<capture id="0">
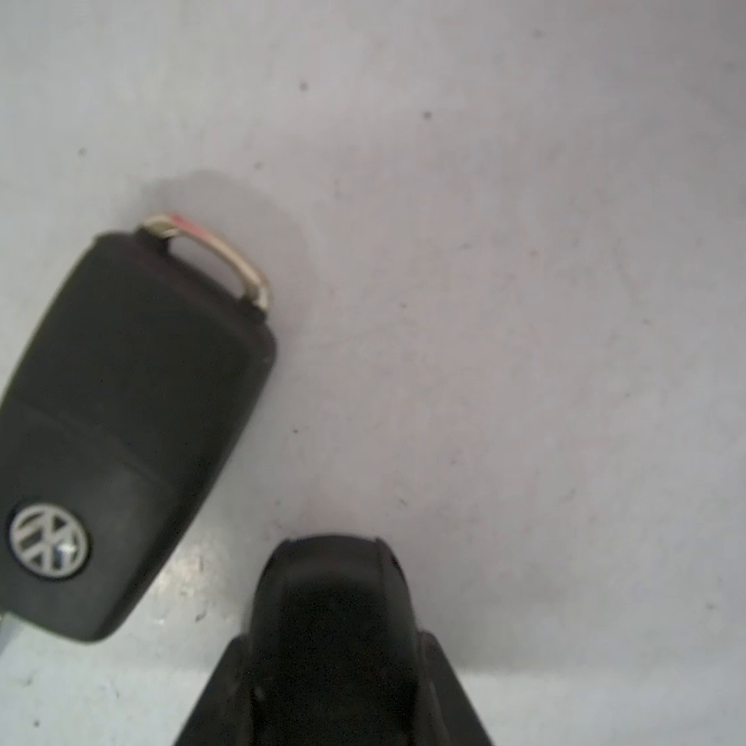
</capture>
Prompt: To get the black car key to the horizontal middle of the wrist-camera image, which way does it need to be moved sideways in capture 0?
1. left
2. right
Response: 2

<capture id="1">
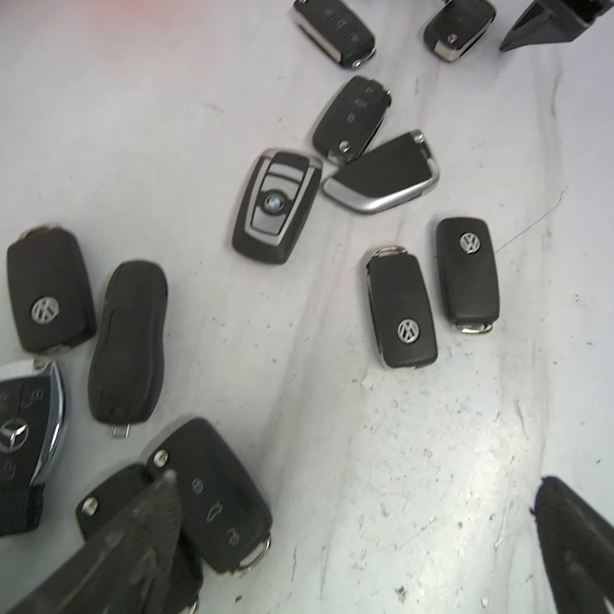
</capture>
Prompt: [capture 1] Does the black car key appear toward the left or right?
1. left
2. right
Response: 1

